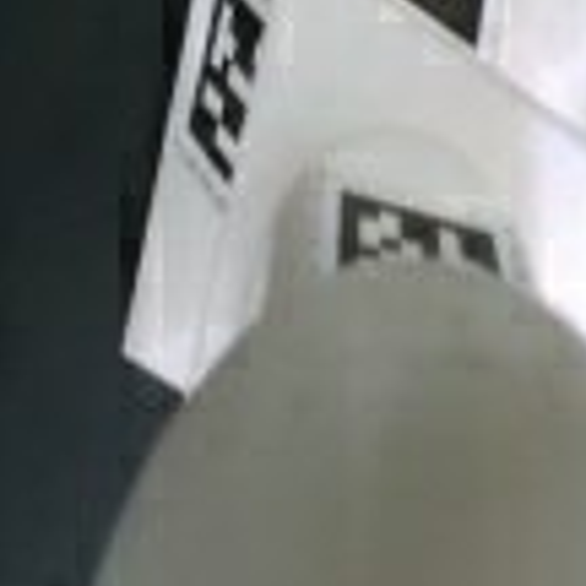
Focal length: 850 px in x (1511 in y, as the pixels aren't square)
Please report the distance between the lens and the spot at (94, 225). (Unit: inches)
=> 7.5 in.
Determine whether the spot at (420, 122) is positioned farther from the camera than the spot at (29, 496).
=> No.
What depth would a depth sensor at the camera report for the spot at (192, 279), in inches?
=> 7.6 in.
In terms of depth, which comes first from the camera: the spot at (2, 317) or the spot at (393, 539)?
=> The spot at (393, 539).
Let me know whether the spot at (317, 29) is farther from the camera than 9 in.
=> No.
